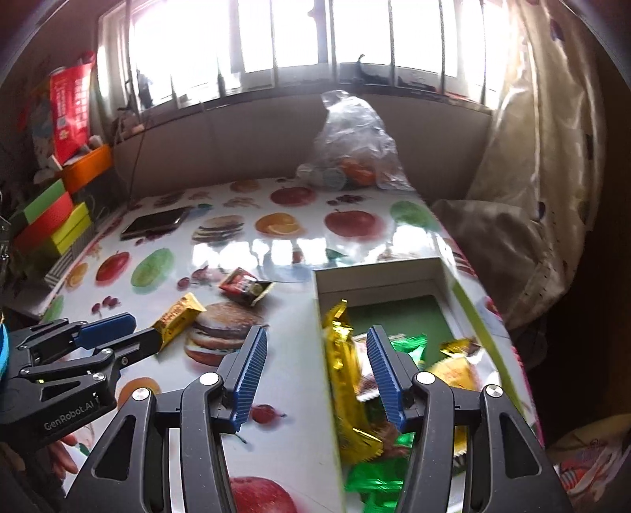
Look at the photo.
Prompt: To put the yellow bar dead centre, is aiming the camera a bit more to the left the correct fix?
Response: yes

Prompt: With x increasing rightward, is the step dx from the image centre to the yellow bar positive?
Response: no

